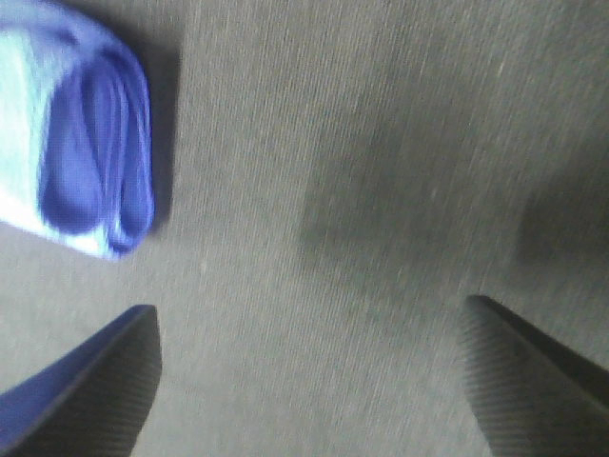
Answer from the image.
* **camera-to-surface at (362,441) distance (centimeters):** 18.2
* **distant one of the surface at (159,300), the surface at (495,74):** surface at (159,300)
* **deeper object, the surface at (154,291) vs the surface at (303,209):** surface at (154,291)
* **camera-to-surface at (280,369) distance (centimeters):** 18.8
